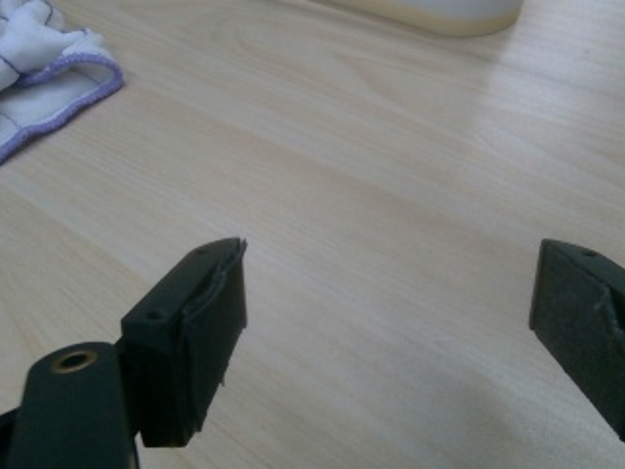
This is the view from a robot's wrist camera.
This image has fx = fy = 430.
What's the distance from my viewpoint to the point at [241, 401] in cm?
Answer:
About 13.4cm.
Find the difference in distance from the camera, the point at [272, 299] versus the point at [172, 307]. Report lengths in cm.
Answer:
About 8.2cm.
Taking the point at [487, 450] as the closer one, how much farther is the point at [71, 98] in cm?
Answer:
About 11.4cm.
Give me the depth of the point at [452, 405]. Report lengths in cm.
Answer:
About 12.3cm.
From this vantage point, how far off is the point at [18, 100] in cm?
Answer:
About 23.0cm.
